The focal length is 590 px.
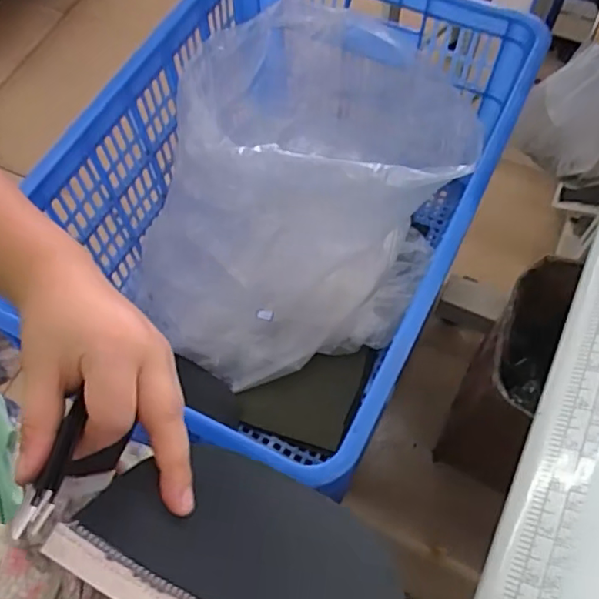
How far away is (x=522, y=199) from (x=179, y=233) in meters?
0.790

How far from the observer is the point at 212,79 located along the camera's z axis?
30.04 inches

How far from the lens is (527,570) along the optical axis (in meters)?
0.305

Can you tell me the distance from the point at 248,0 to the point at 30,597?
742mm

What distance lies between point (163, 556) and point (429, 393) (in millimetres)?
858

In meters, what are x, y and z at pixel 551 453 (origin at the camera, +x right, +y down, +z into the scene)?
(0.142, 0.087, 0.334)

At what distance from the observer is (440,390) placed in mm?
1083

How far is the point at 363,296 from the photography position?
2.554ft

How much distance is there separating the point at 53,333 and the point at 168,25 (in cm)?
55.2

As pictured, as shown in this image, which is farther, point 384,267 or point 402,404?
point 402,404

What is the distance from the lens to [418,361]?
3.707ft

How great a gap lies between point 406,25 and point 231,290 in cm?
40.9

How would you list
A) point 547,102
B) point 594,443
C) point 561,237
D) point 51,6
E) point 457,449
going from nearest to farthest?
point 594,443, point 547,102, point 457,449, point 561,237, point 51,6

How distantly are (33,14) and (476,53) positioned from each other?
1.507 m

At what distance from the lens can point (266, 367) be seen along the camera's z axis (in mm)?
785

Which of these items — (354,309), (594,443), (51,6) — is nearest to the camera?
(594,443)

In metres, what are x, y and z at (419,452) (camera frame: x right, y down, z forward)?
(0.210, 0.269, 1.038)

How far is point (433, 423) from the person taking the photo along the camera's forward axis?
105.7 cm

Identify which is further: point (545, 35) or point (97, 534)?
point (545, 35)

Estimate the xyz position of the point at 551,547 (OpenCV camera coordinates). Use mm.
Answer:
(130, 128, 306)

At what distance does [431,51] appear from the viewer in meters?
0.776

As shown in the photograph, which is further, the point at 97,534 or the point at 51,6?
the point at 51,6

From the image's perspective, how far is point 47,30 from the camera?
1760 millimetres
